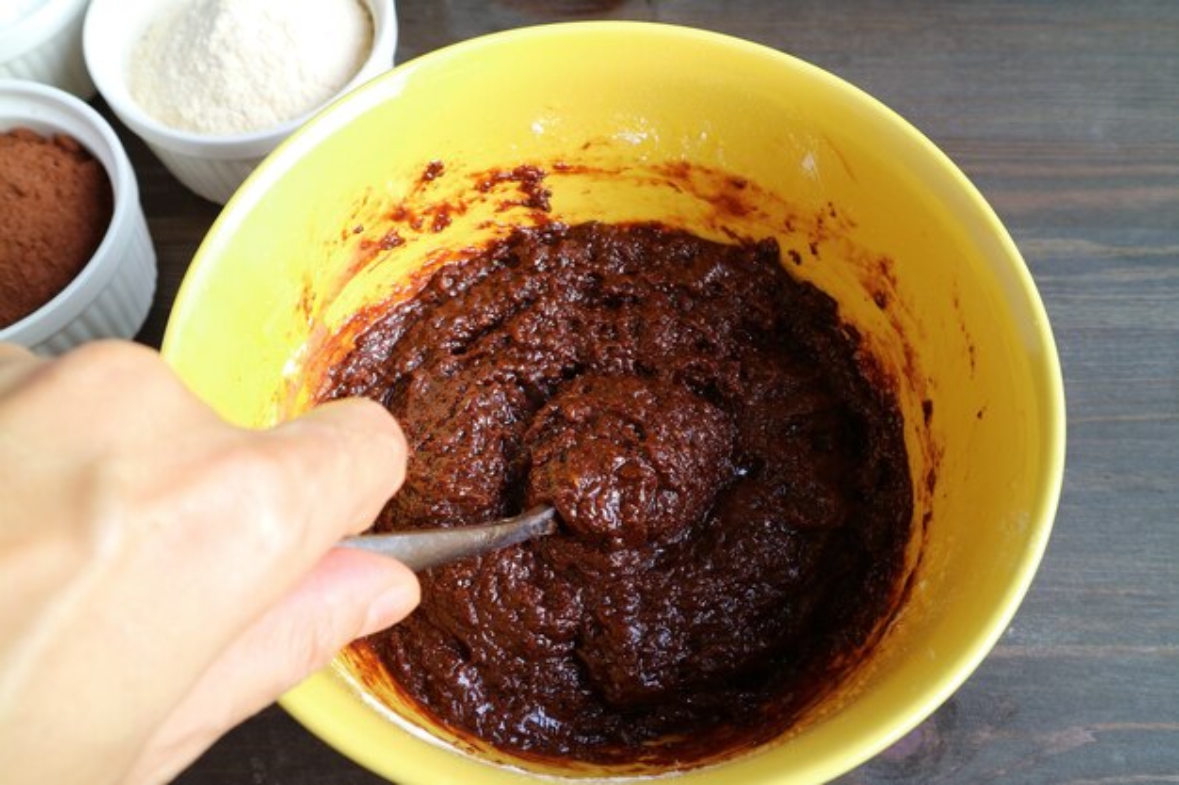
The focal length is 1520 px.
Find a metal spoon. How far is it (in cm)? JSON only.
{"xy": [456, 539], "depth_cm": 34.1}
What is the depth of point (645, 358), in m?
0.404
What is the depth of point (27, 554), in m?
0.243
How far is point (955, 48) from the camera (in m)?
0.490
